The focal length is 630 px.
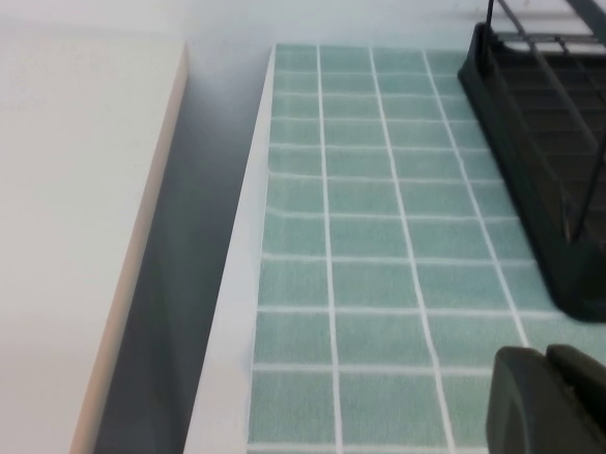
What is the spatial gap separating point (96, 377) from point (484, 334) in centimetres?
18.5

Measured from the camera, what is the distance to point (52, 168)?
16.19 inches

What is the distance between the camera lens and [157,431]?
876 mm

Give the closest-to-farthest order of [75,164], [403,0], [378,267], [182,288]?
[378,267] < [75,164] < [403,0] < [182,288]

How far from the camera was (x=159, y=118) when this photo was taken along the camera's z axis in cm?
46.7

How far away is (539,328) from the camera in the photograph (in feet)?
1.02

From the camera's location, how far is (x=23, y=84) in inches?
19.40

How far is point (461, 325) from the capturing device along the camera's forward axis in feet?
1.02

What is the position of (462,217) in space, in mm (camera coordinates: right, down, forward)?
(95, -6, 377)

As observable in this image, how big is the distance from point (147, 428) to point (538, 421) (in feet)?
2.83

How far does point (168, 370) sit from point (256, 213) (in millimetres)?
497

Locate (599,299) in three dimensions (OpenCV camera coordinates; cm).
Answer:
(14.4, 3.5, 30.9)

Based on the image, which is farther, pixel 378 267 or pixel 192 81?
pixel 192 81

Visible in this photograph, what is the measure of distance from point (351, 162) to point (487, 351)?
0.17m

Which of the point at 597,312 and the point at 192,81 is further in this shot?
the point at 192,81

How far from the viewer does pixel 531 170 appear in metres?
0.37

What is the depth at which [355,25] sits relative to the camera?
542mm

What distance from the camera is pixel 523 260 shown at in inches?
13.77

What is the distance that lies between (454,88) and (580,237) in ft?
0.72

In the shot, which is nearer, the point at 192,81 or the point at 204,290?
the point at 192,81

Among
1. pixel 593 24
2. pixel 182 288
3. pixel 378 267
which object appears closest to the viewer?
pixel 593 24

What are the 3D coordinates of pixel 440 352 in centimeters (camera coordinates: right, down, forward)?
(6.5, 5.9, 29.6)
